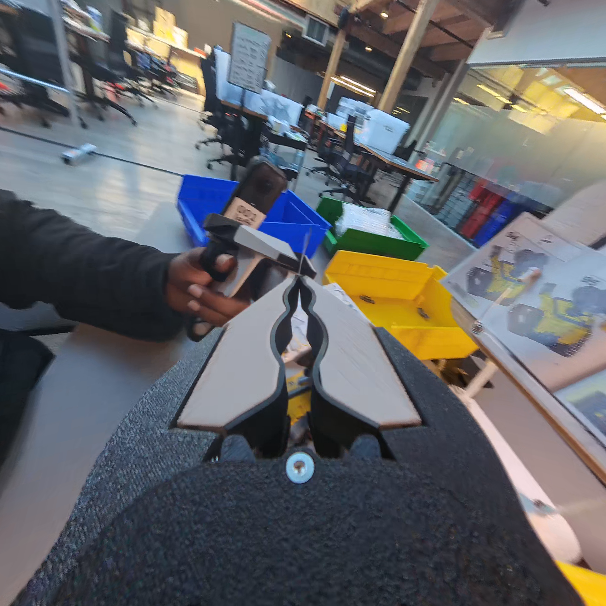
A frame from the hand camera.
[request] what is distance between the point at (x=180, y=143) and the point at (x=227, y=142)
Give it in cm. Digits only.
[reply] 113.9
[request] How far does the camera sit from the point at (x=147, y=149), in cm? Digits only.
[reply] 296.4
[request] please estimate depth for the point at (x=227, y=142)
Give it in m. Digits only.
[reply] 2.924
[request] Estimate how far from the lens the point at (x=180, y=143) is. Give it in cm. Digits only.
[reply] 356.3
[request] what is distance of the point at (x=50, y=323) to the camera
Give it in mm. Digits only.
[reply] 376
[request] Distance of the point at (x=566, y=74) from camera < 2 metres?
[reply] No.
